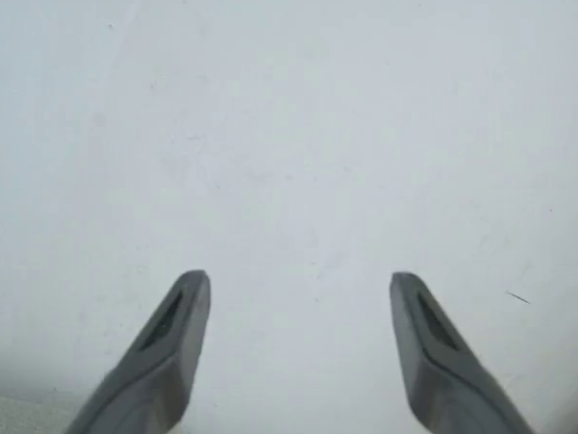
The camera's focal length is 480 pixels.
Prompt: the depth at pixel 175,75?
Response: 0.355 m

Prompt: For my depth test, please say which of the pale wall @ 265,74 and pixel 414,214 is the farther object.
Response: Pixel 414,214

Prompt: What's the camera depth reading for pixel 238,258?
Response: 0.446 m

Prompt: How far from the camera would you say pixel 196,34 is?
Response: 0.342 m

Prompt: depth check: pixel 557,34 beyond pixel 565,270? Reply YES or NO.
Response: NO

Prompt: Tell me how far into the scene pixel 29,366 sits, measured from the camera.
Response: 0.476 m

